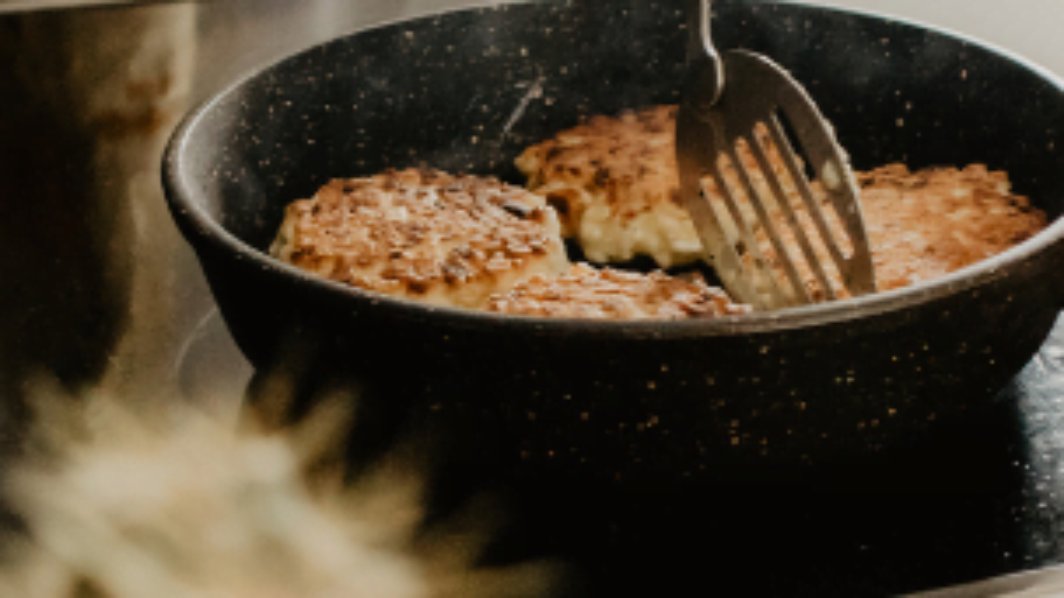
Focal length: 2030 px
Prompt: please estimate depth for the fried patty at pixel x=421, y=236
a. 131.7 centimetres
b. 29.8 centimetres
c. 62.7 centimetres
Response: c

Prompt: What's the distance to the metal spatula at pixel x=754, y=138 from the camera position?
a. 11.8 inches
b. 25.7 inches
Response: b

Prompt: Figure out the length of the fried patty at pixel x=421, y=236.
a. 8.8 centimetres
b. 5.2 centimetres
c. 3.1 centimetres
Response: a

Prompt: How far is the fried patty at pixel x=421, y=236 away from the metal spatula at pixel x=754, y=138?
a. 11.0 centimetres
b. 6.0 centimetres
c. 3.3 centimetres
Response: a

